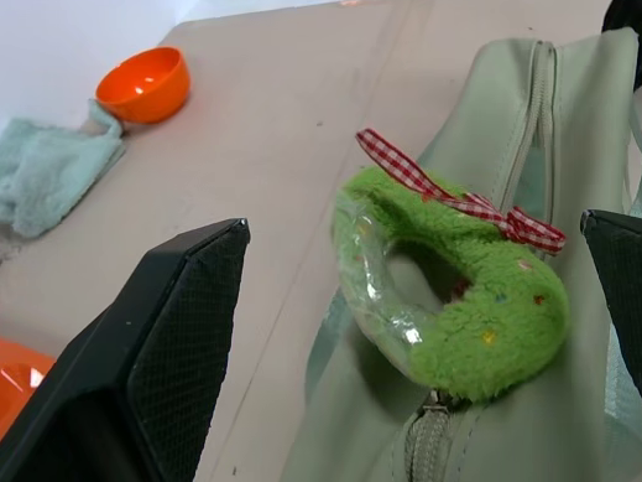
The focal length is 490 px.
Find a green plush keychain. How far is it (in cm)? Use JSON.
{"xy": [495, 335], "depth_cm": 11.9}
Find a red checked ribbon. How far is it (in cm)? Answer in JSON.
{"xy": [517, 226], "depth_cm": 14.0}
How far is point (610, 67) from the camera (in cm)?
19.3
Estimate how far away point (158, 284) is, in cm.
7.0
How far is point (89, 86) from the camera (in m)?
0.619
